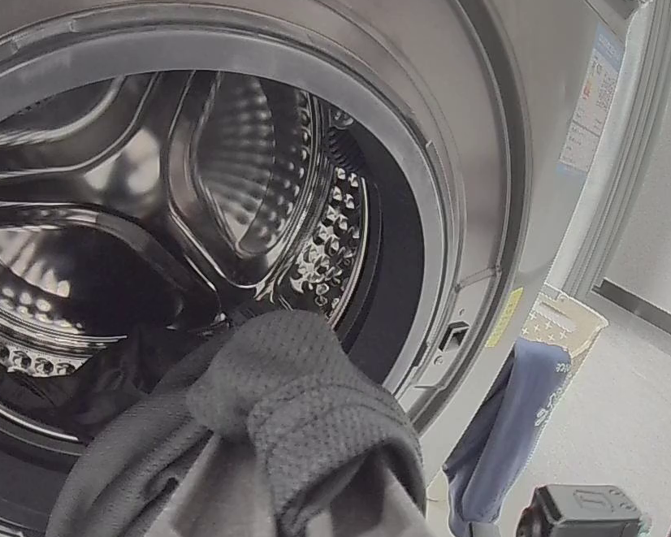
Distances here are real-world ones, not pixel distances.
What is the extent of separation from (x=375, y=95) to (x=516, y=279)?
8.26 inches

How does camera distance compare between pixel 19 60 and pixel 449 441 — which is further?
pixel 449 441

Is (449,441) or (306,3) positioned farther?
(449,441)

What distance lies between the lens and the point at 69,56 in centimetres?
10.4

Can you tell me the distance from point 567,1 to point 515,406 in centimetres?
52.0

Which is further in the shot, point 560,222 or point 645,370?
point 645,370

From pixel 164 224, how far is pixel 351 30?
36.4 centimetres

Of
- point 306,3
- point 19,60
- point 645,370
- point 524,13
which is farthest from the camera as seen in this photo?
point 645,370

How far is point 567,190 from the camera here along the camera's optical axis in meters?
0.312

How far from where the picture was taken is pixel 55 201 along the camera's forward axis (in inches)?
14.76

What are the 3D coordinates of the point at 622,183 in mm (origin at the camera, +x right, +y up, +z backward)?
(1318, 321, -1726)

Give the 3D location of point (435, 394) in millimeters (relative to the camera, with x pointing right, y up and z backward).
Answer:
(81, -104, -350)

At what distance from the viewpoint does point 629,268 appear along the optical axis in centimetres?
204.4

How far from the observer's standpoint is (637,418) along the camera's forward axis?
117.6 cm

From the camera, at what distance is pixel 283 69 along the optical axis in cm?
14.7

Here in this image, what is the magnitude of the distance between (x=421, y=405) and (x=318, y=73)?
283 millimetres

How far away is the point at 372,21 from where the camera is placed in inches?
6.37

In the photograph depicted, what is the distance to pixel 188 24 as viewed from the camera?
0.121 m

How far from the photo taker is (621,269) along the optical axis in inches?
81.72

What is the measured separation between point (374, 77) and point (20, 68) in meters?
0.141

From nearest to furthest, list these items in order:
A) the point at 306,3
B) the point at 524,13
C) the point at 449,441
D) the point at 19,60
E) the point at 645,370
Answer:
the point at 19,60 < the point at 306,3 < the point at 524,13 < the point at 449,441 < the point at 645,370

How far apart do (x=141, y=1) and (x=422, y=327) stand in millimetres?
246

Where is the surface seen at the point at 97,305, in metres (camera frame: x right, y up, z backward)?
(-0.286, -0.056, -0.472)
